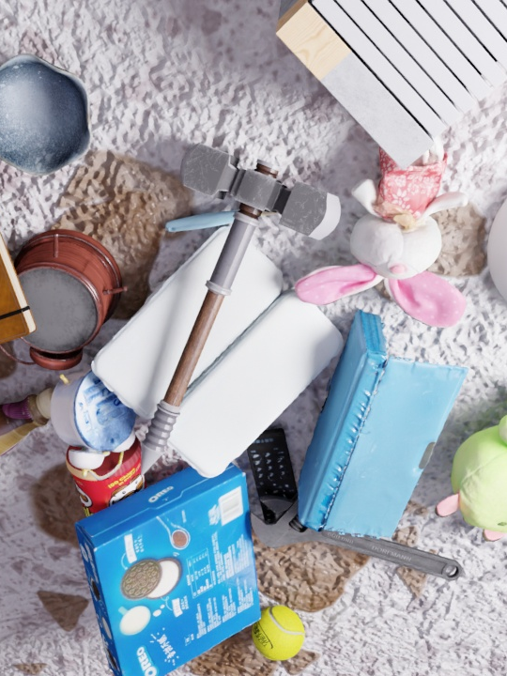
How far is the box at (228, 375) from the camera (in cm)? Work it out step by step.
Edge pixels: (136, 415), (280, 270)
Actual span ≈ 20.5 cm
Span in the image = √((280 - 136)² + (415 - 270)²) = 204 px
Focal length ≈ 860 px
Depth = focal length · actual span / span in the image = 860 · 20.5 / 204 = 86.4 cm
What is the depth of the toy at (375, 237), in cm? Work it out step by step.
Edge pixels: (439, 139), (439, 327)
Actual span ≈ 17.1 cm
Span in the image = 327 - 139 = 188 px
Depth = focal length · actual span / span in the image = 860 · 17.1 / 188 = 78.2 cm
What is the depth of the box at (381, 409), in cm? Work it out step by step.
Edge pixels: (378, 317), (303, 525)
Actual span ≈ 23.2 cm
Span in the image = √((378 - 303)² + (525 - 317)²) = 221 px
Depth = focal length · actual span / span in the image = 860 · 23.2 / 221 = 90.3 cm
